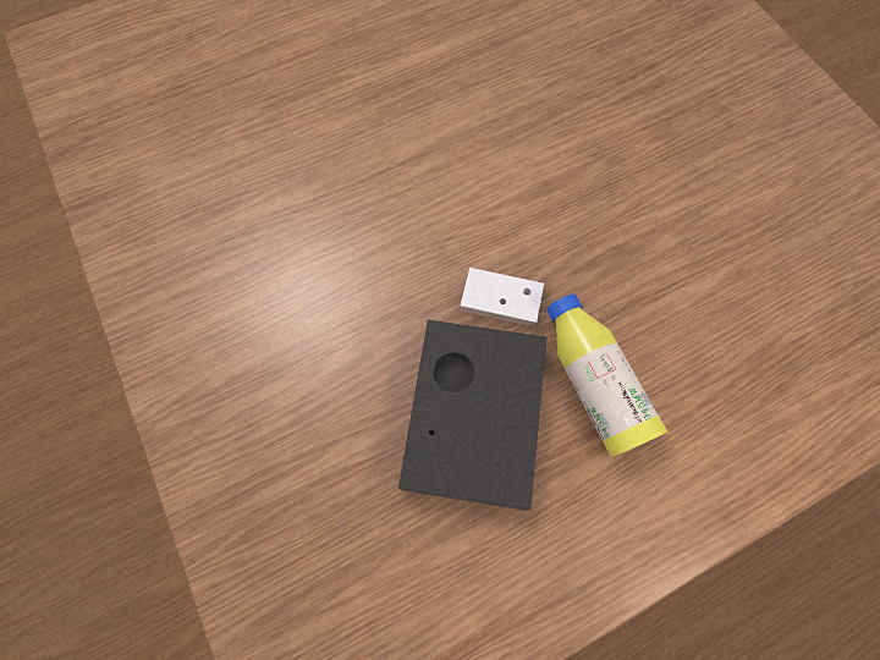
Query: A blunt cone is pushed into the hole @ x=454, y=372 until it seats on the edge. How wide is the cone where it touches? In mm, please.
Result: 36 mm
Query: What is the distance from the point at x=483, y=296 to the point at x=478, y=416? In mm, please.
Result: 119 mm
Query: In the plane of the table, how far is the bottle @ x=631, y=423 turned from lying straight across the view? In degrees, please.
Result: 67°
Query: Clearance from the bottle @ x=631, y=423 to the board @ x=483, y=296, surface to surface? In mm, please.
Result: 9 mm
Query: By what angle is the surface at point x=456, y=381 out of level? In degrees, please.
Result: 0°
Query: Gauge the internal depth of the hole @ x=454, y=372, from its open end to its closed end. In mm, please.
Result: 14 mm
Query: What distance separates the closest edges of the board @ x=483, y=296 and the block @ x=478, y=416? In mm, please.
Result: 19 mm
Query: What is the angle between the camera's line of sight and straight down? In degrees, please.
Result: 20°
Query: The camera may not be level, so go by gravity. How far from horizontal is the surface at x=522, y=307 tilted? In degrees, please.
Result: 0°
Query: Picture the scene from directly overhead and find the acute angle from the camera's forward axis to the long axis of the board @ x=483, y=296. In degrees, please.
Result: 76°
